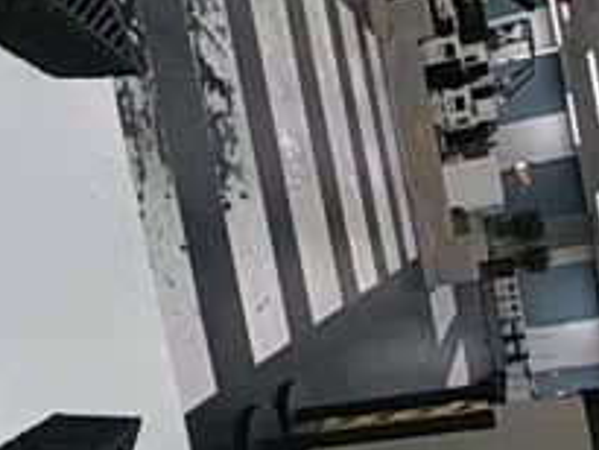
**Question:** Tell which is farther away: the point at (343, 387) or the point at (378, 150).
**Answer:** point at (378, 150)

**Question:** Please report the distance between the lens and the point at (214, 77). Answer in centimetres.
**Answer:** 267

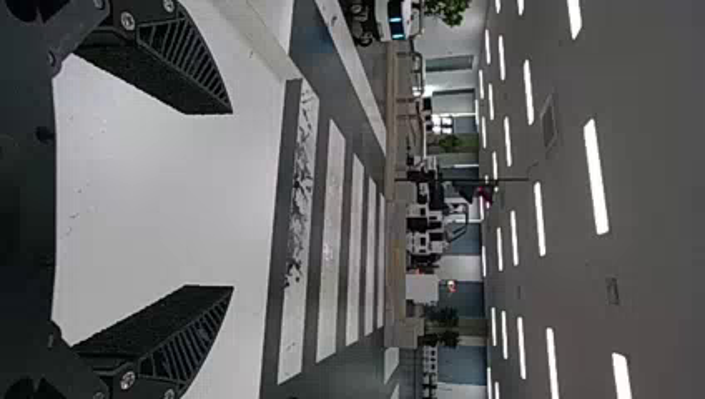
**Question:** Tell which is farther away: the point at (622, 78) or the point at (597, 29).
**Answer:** point at (597, 29)

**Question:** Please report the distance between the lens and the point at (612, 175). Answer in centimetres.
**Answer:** 353

